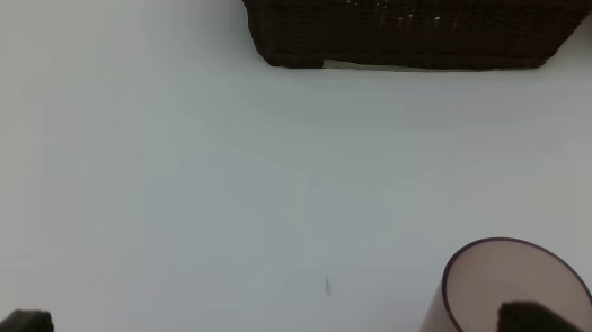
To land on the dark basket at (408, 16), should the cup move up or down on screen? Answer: Up.
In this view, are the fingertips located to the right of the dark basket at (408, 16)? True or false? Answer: False.
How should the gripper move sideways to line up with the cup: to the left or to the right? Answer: Right.
